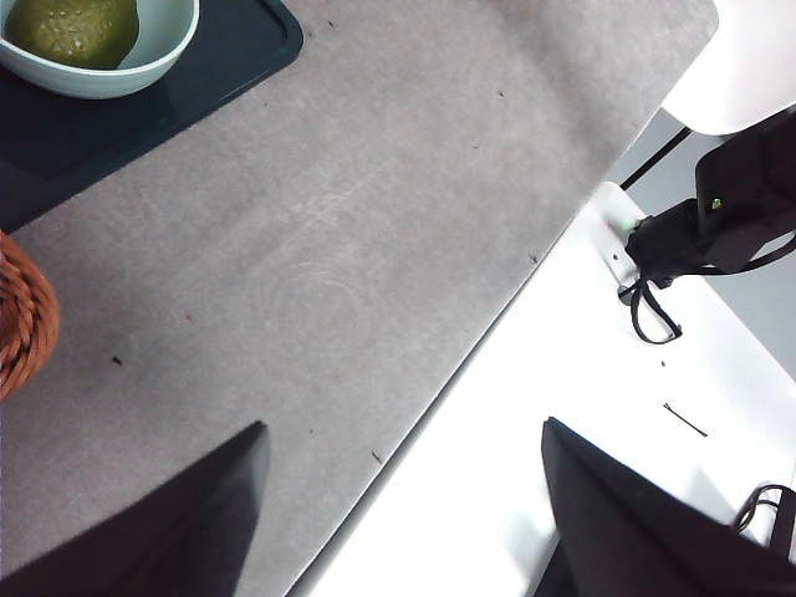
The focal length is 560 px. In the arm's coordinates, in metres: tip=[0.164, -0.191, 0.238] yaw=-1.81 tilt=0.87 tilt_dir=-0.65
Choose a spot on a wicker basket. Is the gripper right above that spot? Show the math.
Wicker basket: pixel (29, 305)
Going straight down, the gripper lands at: (235, 506)
Error right in the image ≈ -0.104 m
Error up in the image ≈ 0.071 m
Image right, in the arm's axes = (cos(yaw), sin(yaw)) = (cos(-1.81), sin(-1.81)) = (-0.237, -0.972)
Image up, in the arm's axes = (-sin(yaw), cos(yaw)) = (0.972, -0.237)
Move = error right × image right + error up × image up = -0.104 × (-0.237, -0.972) + 0.071 × (0.972, -0.237) = (0.094, 0.084) m
Target = tip + move = (0.164, -0.191) + (0.094, 0.084) = (0.258, -0.107) m
Distance to move = √(0.094² + 0.084²) = 0.126 m
Lined up (within 0.02 m)? 0.126 ≥ 0.02, so no
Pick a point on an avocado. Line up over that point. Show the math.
Avocado: pixel (87, 34)
Going straight down, the gripper lands at: (235, 506)
Error right in the image ≈ -0.116 m
Error up in the image ≈ 0.237 m
Image right, in the arm's axes = (cos(yaw), sin(yaw)) = (cos(-1.81), sin(-1.81)) = (-0.237, -0.972)
Image up, in the arm's axes = (-sin(yaw), cos(yaw)) = (0.972, -0.237)
Move = error right × image right + error up × image up = -0.116 × (-0.237, -0.972) + 0.237 × (0.972, -0.237) = (0.258, 0.057) m
Target = tip + move = (0.164, -0.191) + (0.258, 0.057) = (0.422, -0.134) m
Distance to move = √(0.258² + 0.057²) = 0.264 m
Lined up before the move (within 0.02 m)? 0.264 ≥ 0.02, so no
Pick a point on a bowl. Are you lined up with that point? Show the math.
Bowl: pixel (169, 21)
Going straight down, the gripper lands at: (235, 506)
Error right in the image ≈ -0.078 m
Error up in the image ≈ 0.273 m
Image right, in the arm's axes = (cos(yaw), sin(yaw)) = (cos(-1.81), sin(-1.81)) = (-0.237, -0.972)
Image up, in the arm's axes = (-sin(yaw), cos(yaw)) = (0.972, -0.237)
Move = error right × image right + error up × image up = -0.078 × (-0.237, -0.972) + 0.273 × (0.972, -0.237) = (0.284, 0.011) m
Target = tip + move = (0.164, -0.191) + (0.284, 0.011) = (0.448, -0.180) m
Distance to move = √(0.284² + 0.011²) = 0.284 m
Lined up (within 0.02 m)? 0.284 ≥ 0.02, so no
